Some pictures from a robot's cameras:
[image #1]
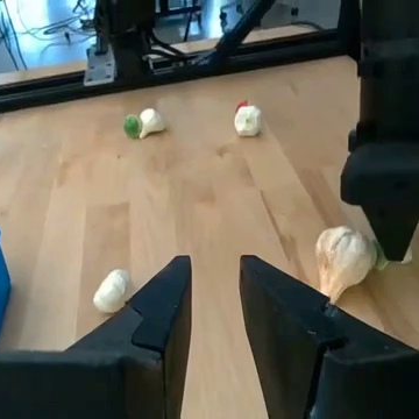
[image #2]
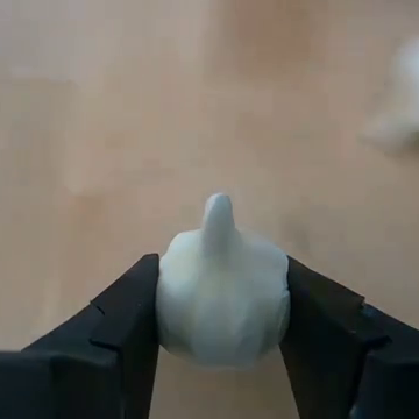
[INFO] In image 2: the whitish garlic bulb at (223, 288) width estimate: 35 mm
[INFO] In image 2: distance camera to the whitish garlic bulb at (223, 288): 83 mm
